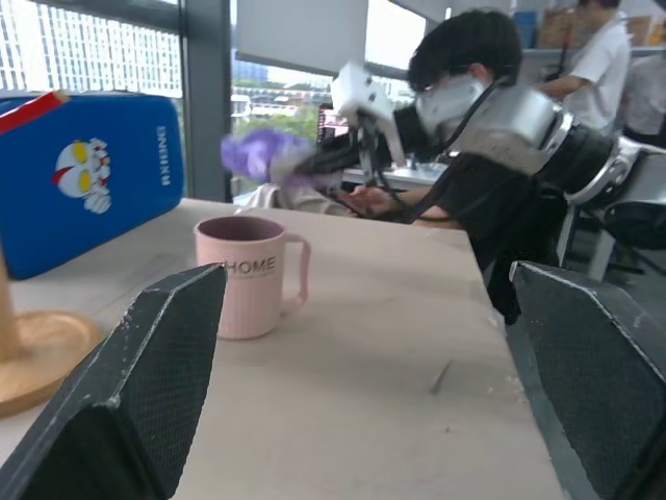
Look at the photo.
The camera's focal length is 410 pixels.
> depth check: the spot at pixel (641, 197) vs the spot at pixel (591, 458), which is farther
The spot at pixel (641, 197) is deeper.
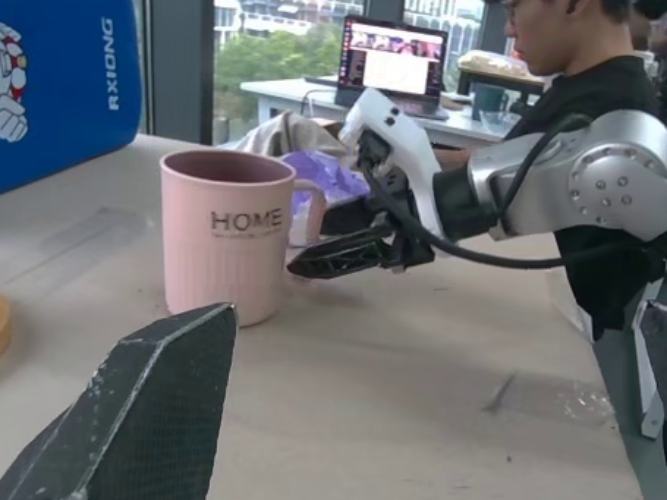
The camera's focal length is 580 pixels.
> depth check: the spot at pixel (440, 398) vs the spot at pixel (71, 304), which is farther
The spot at pixel (71, 304) is deeper.
